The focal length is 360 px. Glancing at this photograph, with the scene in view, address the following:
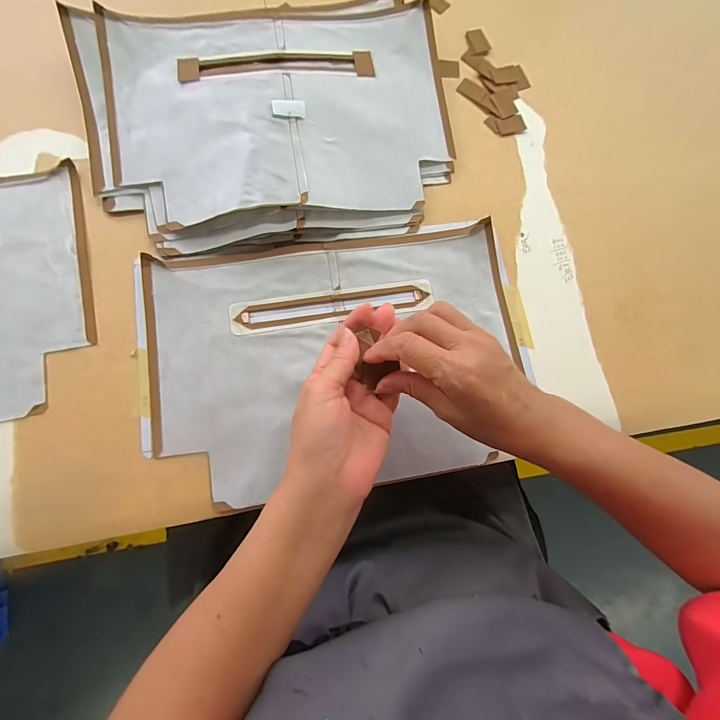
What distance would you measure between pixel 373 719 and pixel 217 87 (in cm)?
51.8

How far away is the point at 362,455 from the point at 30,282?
13.72 inches

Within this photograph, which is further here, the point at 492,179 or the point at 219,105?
the point at 492,179

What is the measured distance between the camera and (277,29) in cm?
38.6

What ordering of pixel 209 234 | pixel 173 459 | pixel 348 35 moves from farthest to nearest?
pixel 348 35, pixel 209 234, pixel 173 459

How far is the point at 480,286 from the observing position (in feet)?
1.23

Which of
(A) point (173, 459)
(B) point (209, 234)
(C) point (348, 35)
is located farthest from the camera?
(C) point (348, 35)

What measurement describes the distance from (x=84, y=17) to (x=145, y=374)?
1.172ft

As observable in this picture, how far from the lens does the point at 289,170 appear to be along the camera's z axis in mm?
348

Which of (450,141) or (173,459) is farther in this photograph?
(450,141)

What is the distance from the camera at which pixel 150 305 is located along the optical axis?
1.131ft

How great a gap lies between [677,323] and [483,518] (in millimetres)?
301

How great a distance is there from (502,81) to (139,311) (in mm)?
470

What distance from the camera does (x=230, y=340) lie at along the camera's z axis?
34.6 cm

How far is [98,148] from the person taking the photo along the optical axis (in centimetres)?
35.8

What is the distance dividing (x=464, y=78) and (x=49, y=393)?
54.2cm

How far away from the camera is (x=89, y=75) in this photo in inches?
14.18

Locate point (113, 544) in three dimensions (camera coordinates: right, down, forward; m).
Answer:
(-0.652, 0.486, 0.955)

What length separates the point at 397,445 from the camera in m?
0.34

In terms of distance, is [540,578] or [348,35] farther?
[348,35]

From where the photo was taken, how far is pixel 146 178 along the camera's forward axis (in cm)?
35.8

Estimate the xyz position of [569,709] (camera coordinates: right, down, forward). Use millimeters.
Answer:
(96, 160, 166)

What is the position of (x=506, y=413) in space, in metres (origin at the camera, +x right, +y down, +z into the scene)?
(0.097, 0.036, 0.241)
